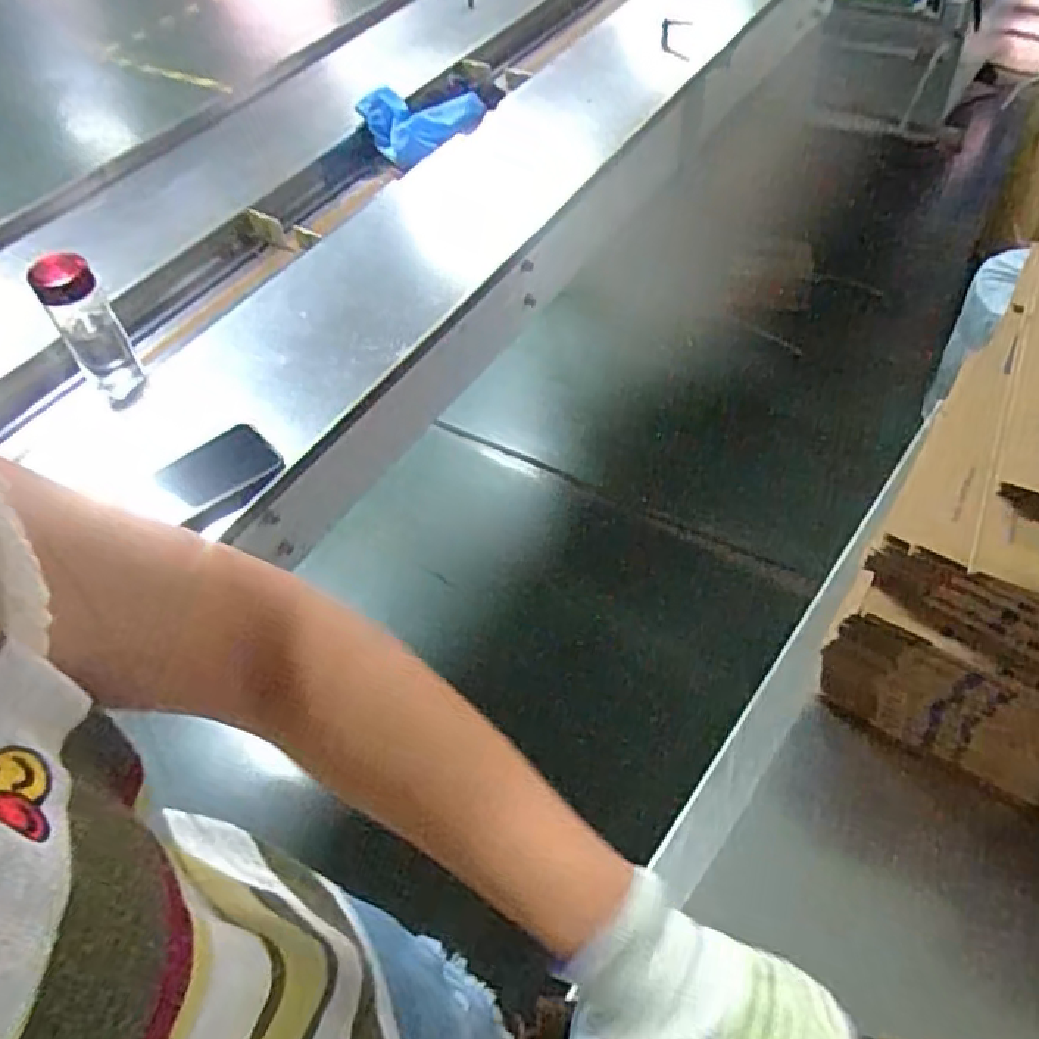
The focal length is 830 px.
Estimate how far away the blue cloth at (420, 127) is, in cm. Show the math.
Edge pixels: (355, 111), (486, 111)
Real span ≈ 18.7 cm
Apparent span = 486 - 355 = 131 px
Distance from the camera = focal length · real span / apparent span = 830 · 18.7 / 131 = 118.5 cm
